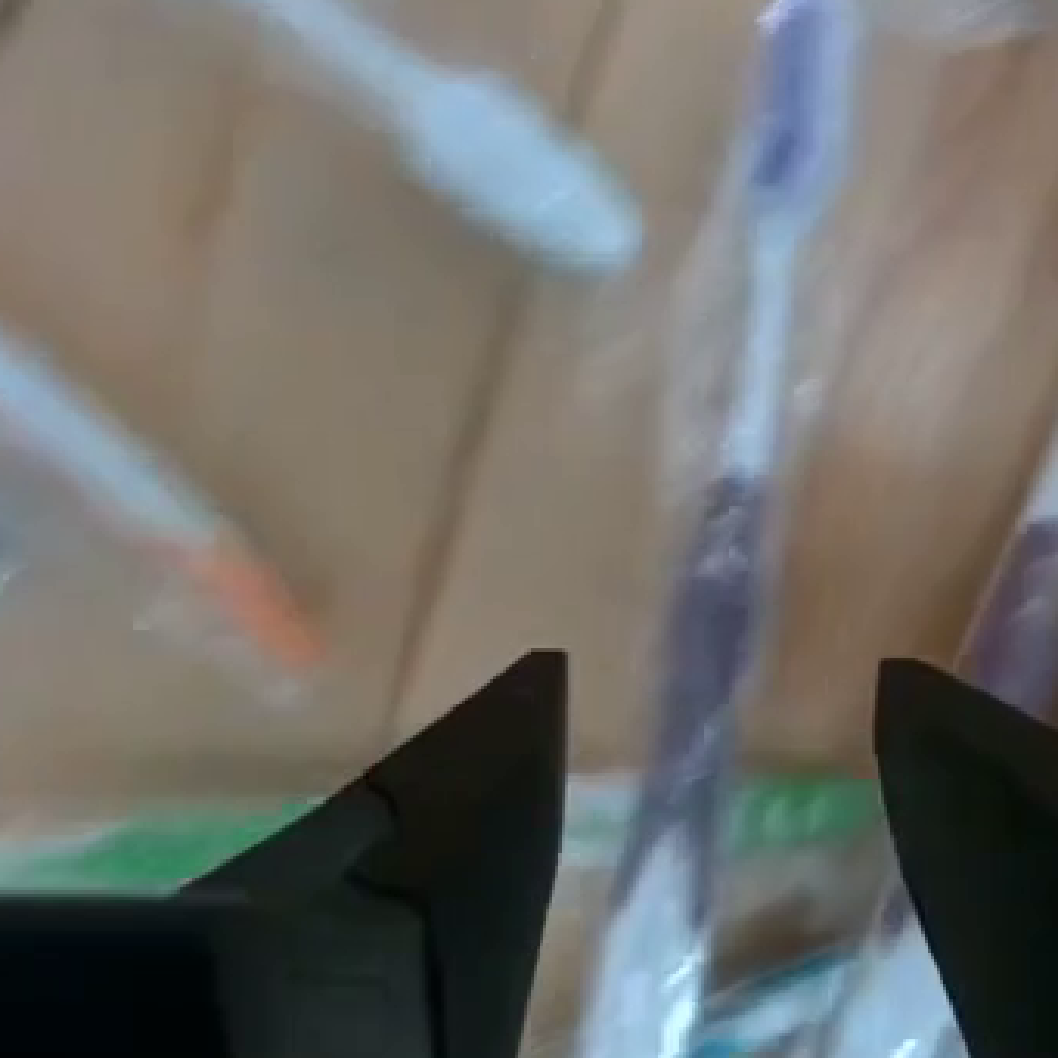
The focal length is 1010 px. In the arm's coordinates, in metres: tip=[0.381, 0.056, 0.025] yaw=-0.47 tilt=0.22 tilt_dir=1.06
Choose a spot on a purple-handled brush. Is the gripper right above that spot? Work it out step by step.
Purple-handled brush: pixel (718, 631)
Spot straight below the gripper: (700, 616)
Offset right in the image ≈ 0.002 m
Offset up in the image ≈ -0.002 m
Image right, in the arm's axes = (cos(yaw), sin(yaw)) = (cos(-0.47), sin(-0.47)) = (0.892, -0.453)
Image up, in the arm's axes = (-sin(yaw), cos(yaw)) = (0.453, 0.892)
Move = offset right × image right + offset up × image up = 0.002 × (0.892, -0.453) + (-0.002) × (0.453, 0.892) = (0.001, -0.003) m
New position = tip + move = (0.381, 0.056) + (0.001, -0.003) = (0.382, 0.053) m
Distance to move = √(0.001² + (-0.003)²) = 0.003 m
Lined up (within 0.02 m)? 0.003 < 0.02, so yes
